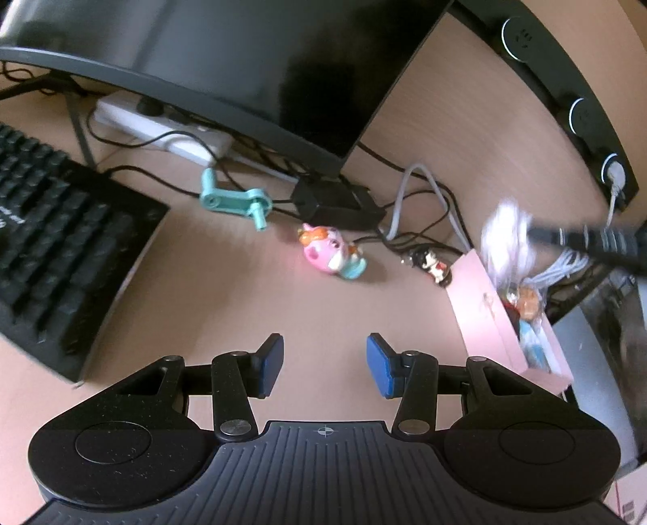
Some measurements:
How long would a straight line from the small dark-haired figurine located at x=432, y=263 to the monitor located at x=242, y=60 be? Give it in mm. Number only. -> 333
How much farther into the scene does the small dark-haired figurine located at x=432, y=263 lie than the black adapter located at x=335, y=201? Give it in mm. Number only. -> 62
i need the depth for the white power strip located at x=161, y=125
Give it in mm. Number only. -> 273
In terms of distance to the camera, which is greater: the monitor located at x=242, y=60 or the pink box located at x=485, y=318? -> pink box
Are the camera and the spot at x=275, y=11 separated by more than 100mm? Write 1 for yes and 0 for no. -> 1
